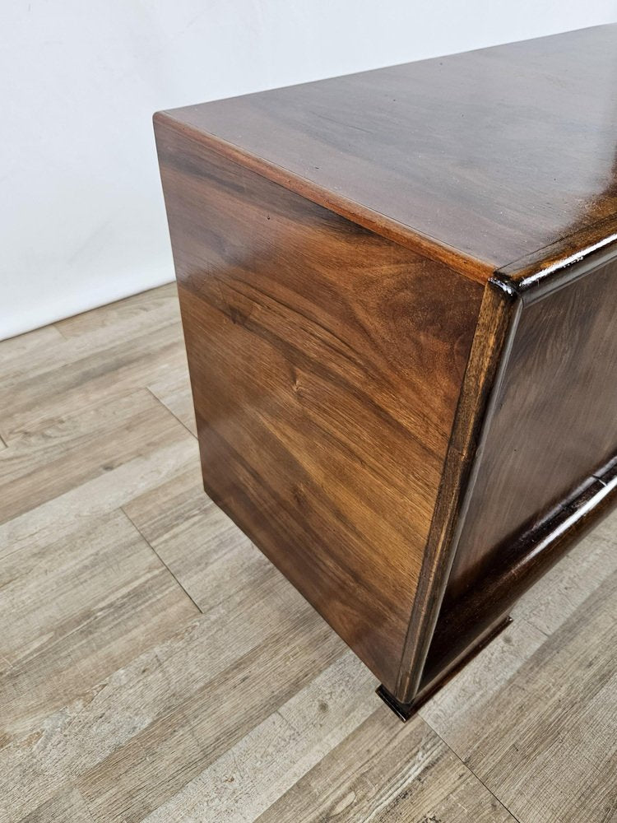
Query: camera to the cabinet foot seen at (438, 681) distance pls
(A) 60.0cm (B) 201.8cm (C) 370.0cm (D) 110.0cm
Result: (D) 110.0cm
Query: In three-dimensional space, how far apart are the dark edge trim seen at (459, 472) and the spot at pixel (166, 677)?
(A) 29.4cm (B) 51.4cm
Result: (B) 51.4cm
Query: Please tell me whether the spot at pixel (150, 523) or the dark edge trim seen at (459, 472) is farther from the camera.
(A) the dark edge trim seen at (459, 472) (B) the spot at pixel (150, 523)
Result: (B) the spot at pixel (150, 523)
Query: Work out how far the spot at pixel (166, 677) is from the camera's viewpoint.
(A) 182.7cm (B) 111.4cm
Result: (B) 111.4cm
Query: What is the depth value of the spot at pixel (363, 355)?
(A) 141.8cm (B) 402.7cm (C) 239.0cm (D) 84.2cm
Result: (D) 84.2cm
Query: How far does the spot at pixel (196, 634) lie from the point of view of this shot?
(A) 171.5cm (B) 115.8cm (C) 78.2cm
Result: (B) 115.8cm
